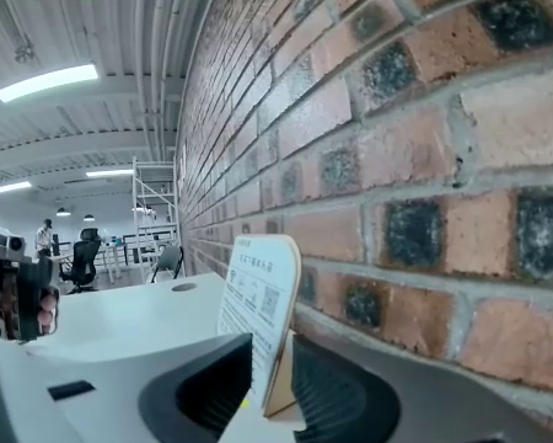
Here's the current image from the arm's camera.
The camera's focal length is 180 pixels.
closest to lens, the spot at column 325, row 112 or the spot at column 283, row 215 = The spot at column 325, row 112.
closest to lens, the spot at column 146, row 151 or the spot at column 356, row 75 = The spot at column 356, row 75.
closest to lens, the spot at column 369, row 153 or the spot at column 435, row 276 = The spot at column 435, row 276.
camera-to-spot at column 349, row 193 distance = 15.2 cm.
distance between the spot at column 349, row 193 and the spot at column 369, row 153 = 3.7 cm.
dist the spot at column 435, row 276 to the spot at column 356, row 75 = 16.6 cm.
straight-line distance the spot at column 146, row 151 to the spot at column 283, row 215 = 418.7 cm.
